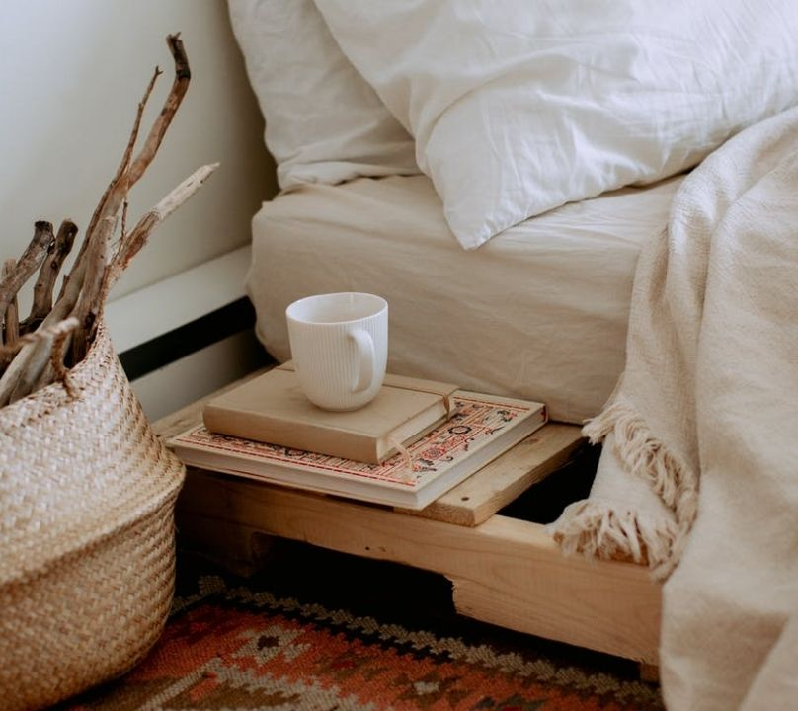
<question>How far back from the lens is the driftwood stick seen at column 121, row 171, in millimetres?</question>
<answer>About 1424 mm.</answer>
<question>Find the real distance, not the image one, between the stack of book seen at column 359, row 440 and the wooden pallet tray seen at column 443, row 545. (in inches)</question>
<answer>Looks like 4.2 in.</answer>
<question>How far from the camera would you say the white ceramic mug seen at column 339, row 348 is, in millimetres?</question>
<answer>Its depth is about 1421 mm.</answer>
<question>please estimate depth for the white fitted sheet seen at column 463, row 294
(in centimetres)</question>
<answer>Somewhere near 152.8 cm.</answer>
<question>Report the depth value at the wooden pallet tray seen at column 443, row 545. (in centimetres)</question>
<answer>Its depth is about 141.0 cm.</answer>
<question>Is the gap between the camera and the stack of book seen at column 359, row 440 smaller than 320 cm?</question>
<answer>yes</answer>
